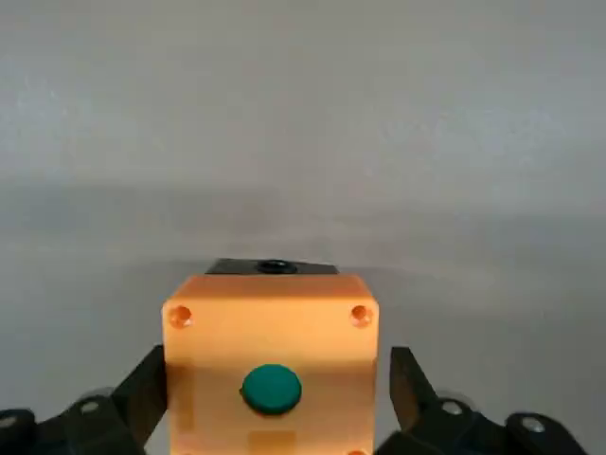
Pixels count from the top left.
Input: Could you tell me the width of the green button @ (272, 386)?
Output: 20 mm
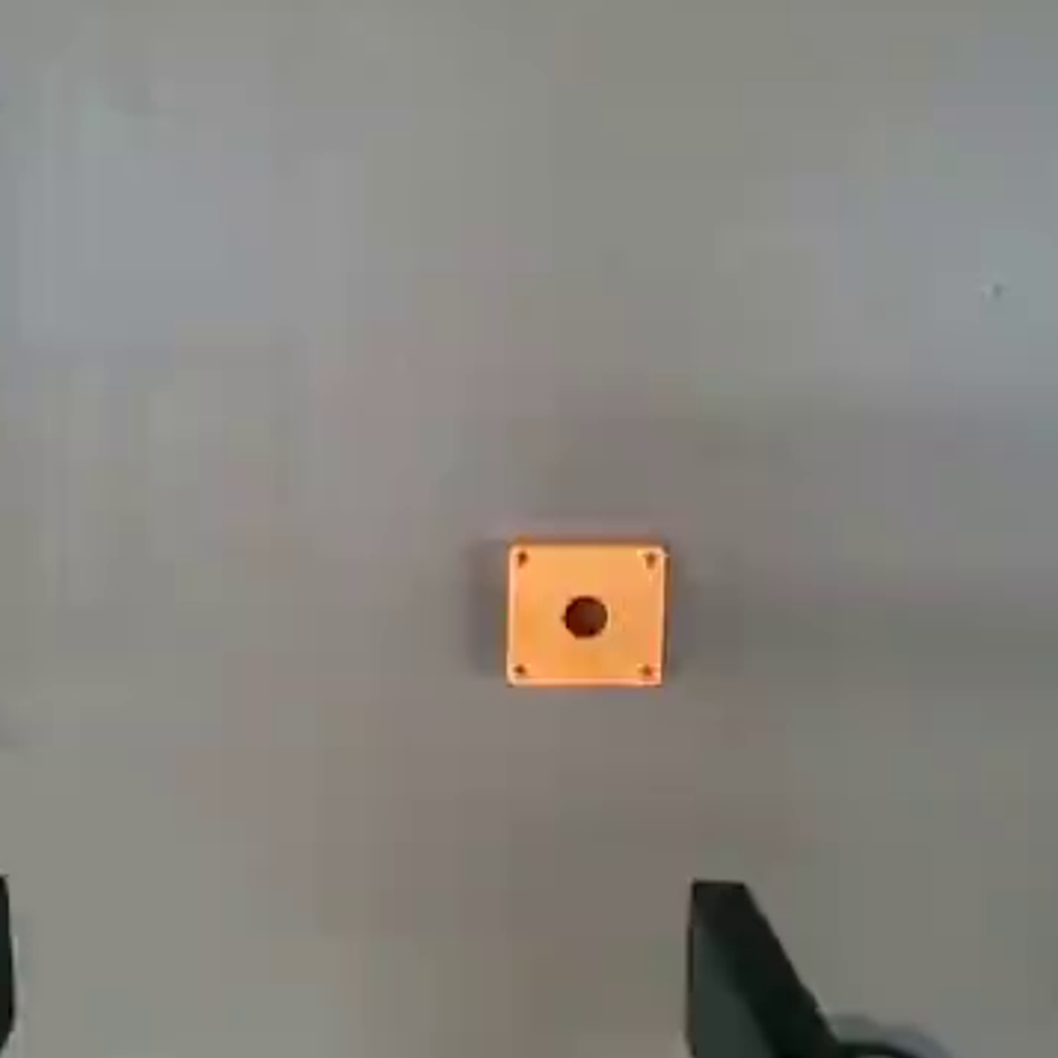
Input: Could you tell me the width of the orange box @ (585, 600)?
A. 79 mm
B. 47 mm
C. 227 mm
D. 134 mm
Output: A. 79 mm
